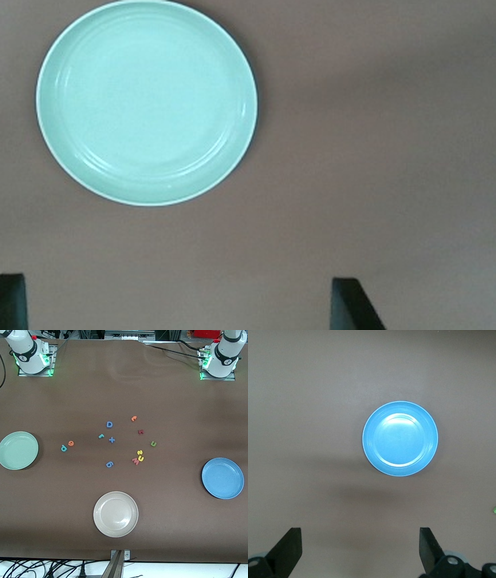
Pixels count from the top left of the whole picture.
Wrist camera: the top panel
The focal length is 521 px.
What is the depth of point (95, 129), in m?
0.494
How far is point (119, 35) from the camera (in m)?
0.465
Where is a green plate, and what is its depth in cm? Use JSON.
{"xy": [146, 102], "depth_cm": 48.7}
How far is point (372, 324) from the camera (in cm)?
12.1
